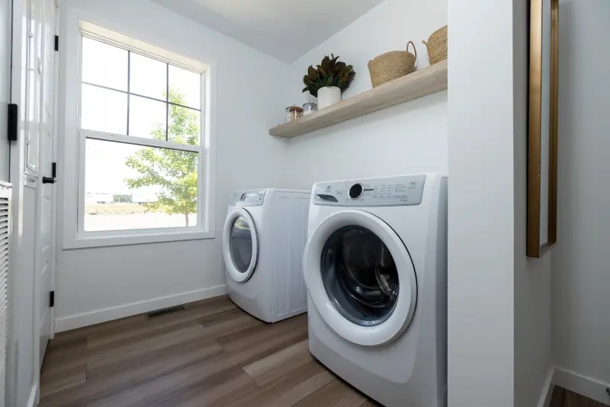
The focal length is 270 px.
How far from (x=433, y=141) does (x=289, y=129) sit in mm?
1275

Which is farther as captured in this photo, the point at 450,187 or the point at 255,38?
the point at 255,38

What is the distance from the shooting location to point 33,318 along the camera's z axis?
0.94 meters

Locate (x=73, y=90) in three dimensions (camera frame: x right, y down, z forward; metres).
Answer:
(-1.48, -0.72, 1.70)

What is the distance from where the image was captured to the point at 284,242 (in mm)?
1814

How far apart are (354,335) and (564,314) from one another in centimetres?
99

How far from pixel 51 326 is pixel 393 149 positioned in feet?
7.97

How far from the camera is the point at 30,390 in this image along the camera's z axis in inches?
36.7

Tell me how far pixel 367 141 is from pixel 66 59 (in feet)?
6.78

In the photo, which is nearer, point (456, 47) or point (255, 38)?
point (456, 47)

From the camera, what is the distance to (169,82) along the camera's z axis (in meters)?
2.20

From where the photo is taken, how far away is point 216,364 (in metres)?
1.34

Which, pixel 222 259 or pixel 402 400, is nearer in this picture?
pixel 402 400

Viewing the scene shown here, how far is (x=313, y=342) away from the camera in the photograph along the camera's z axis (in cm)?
135

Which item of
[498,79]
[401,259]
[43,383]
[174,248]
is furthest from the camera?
[174,248]

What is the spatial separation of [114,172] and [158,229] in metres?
0.52

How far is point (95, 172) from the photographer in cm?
185

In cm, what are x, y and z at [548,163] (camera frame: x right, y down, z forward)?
(95, -16, 103)

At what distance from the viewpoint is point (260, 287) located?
1.80 m

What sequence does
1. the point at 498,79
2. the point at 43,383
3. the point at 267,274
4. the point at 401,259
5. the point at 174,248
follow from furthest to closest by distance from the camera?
1. the point at 174,248
2. the point at 267,274
3. the point at 43,383
4. the point at 401,259
5. the point at 498,79

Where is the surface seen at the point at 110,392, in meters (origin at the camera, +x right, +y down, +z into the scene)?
(-0.83, 0.80, 1.13)

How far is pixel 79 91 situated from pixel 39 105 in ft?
3.11

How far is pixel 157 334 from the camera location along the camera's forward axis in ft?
5.35
